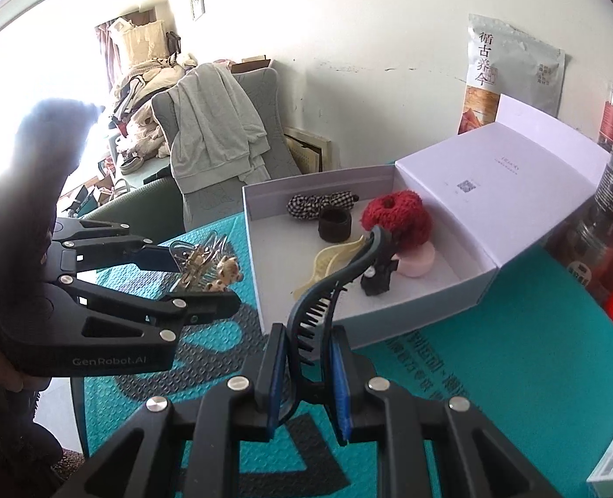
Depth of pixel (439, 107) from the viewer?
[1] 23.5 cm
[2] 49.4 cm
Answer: 2
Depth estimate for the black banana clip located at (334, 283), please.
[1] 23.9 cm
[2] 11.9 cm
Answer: 2
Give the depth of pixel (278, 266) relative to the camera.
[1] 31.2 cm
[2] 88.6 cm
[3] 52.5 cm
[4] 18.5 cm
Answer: 1
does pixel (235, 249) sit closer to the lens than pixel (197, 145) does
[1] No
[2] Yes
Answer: 2
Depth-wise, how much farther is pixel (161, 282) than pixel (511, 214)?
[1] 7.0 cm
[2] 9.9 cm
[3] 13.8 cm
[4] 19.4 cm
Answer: 1
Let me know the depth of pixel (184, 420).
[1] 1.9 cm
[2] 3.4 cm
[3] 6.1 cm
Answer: 3
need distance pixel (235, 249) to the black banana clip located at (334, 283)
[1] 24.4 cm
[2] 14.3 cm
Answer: 1
